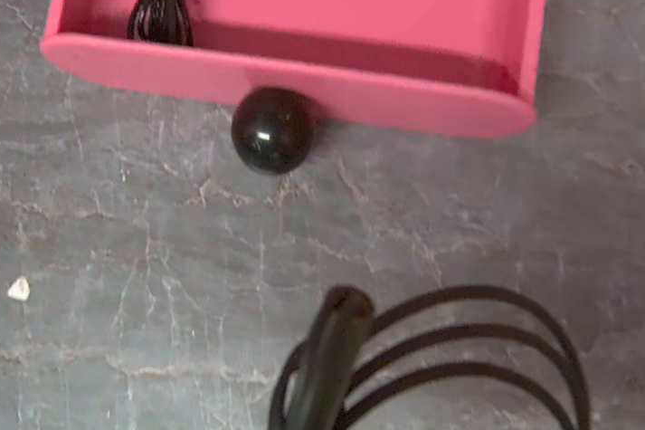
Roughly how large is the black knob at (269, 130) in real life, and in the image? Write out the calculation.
True size ≈ 2.9 cm
Edge pixels: (232, 130), (314, 130)
Size in the image = 314 - 232 = 82 px
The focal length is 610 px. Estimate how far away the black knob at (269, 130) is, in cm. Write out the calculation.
Depth = focal length * true size / size in the image = 610 * 2.9 / 82 = 21.6 cm
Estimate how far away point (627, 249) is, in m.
0.23
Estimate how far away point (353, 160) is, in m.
0.24
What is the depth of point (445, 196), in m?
0.24
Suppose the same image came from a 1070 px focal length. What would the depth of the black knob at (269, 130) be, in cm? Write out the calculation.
Depth = focal length * true size / size in the image = 1070 * 2.9 / 82 = 37.8 cm
